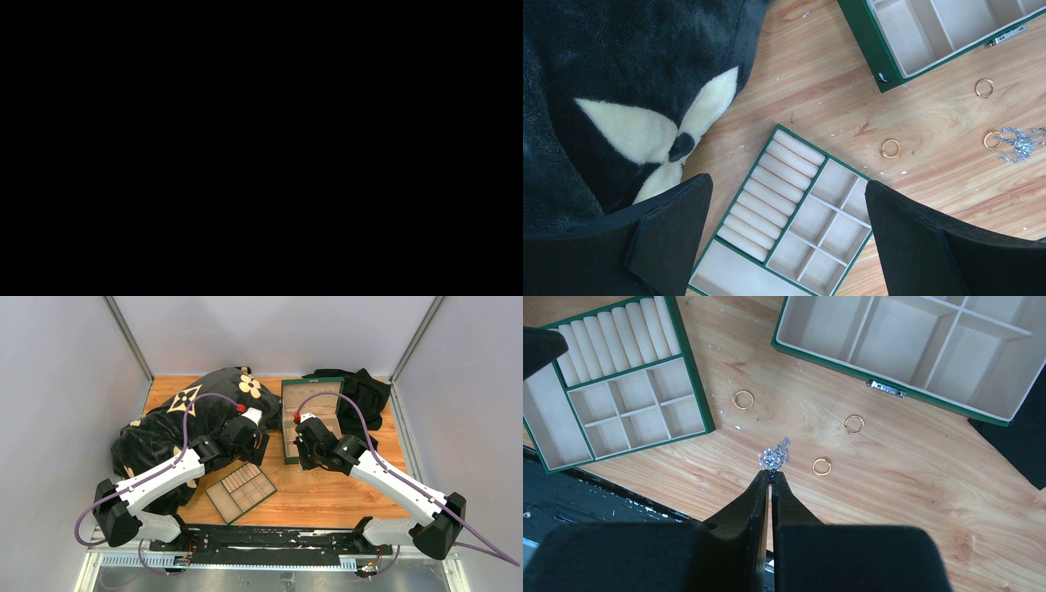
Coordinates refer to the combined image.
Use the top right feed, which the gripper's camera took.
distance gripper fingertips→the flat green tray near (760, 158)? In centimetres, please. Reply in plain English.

15 cm in a straight line.

